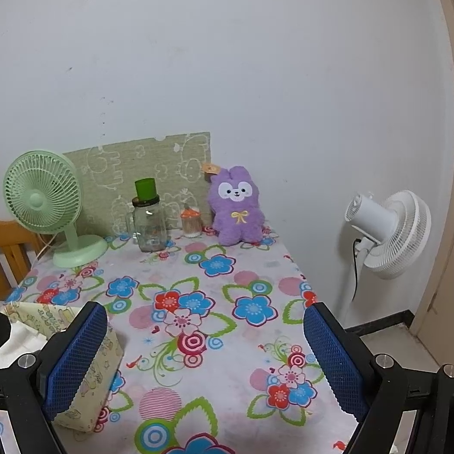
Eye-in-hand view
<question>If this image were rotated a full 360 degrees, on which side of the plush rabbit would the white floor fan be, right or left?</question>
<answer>right</answer>
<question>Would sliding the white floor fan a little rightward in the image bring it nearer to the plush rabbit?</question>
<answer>no</answer>
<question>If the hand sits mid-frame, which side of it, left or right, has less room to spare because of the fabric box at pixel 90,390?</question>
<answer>left</answer>
